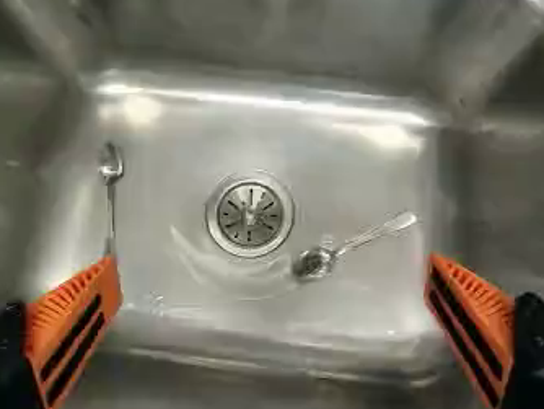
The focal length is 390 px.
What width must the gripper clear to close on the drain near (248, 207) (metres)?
Close to 0.110 metres.
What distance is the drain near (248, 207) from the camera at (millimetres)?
502 millimetres.
